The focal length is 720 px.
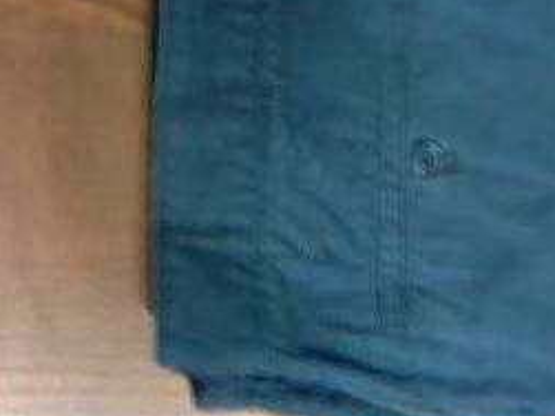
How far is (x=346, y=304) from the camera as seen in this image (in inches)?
11.77

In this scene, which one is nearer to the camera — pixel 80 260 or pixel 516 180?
pixel 80 260

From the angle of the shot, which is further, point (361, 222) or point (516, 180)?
point (516, 180)

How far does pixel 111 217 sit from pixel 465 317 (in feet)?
0.50

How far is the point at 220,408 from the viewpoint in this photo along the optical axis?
294 mm

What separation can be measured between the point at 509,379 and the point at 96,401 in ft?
0.58

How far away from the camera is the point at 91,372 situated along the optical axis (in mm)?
294

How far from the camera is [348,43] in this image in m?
0.31

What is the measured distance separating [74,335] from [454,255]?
6.23 inches

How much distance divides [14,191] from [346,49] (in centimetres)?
14.1

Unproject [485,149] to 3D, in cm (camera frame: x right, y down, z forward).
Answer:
(9.6, -2.7, 32.4)

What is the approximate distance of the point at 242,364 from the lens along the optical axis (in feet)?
0.94

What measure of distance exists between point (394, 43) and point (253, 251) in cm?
11.1

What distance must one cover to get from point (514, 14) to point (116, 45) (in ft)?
0.58

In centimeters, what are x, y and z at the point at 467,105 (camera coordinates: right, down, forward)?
(8.7, -4.8, 32.3)

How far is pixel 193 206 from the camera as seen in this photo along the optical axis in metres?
0.29

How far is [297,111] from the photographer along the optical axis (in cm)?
30.5

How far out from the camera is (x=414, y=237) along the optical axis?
310mm

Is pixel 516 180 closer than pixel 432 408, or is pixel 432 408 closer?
pixel 432 408

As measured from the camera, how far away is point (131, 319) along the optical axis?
299 millimetres

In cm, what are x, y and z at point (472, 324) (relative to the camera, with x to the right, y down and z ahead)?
(8.7, 5.2, 31.2)
